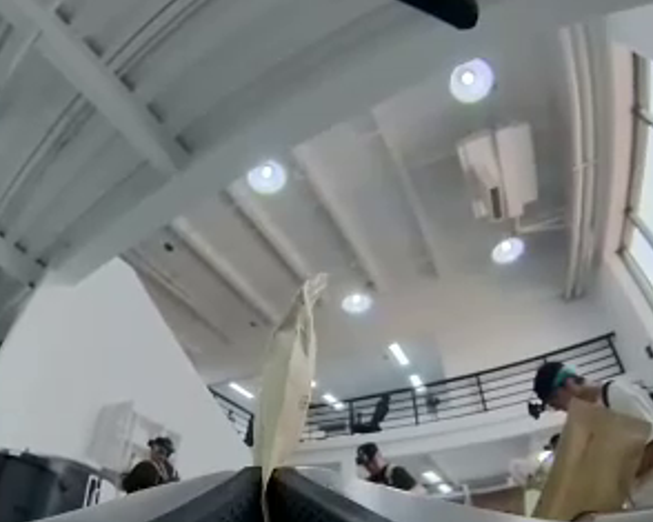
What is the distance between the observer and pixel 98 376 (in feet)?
9.209

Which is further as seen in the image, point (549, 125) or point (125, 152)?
point (549, 125)

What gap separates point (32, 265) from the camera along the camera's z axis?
2276 mm

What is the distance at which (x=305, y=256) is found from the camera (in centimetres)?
731.7

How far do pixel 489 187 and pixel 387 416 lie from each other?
489.8cm

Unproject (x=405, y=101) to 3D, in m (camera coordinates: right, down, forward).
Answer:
(1.209, -2.378, 4.906)

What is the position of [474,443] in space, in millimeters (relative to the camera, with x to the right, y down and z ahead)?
(2683, 3073, 5267)

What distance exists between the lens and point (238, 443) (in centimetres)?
474.9

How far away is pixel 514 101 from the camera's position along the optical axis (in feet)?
15.286

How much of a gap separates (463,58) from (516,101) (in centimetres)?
428.6

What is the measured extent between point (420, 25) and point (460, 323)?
6.564 m

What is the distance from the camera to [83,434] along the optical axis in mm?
2374

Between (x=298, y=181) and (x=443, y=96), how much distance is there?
2707mm

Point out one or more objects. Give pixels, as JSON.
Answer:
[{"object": "flat tan paper sleeve", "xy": [278, 407]}]

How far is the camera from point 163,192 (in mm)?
1733

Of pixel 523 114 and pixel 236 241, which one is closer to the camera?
pixel 523 114

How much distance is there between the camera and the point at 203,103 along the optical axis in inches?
64.79

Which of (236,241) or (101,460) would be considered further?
(236,241)
